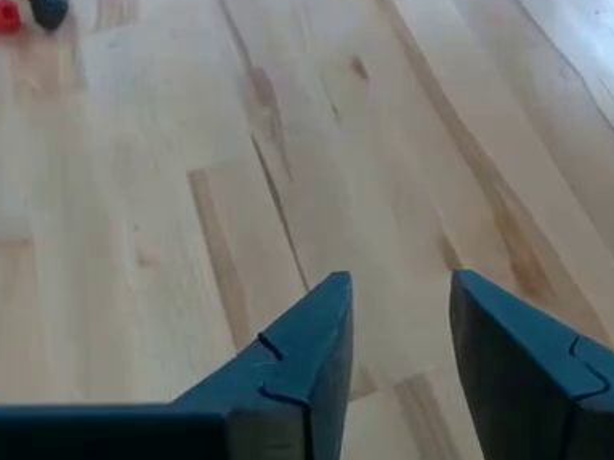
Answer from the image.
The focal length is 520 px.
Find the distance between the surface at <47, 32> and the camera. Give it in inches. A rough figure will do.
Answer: Depth: 14in.
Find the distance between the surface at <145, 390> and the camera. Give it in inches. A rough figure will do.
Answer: Depth: 10in.
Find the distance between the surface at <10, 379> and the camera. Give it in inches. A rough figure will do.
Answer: Depth: 11in.
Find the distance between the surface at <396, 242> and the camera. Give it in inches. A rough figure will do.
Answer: Depth: 12in.
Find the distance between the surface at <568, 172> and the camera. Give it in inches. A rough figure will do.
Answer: Depth: 12in.
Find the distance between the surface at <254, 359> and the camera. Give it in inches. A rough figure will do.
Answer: Depth: 3in.
